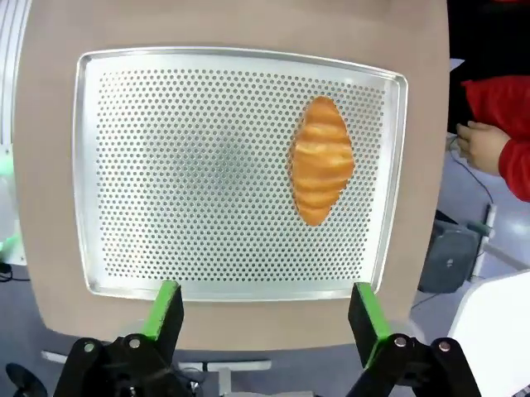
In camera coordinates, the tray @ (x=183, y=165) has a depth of 33.4 centimeters.
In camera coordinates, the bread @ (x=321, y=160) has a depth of 30.7 centimeters.
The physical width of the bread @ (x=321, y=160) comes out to 7.1 centimeters.
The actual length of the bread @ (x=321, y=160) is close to 12.8 centimeters.
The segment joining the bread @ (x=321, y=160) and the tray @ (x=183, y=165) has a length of 15.5 centimeters.
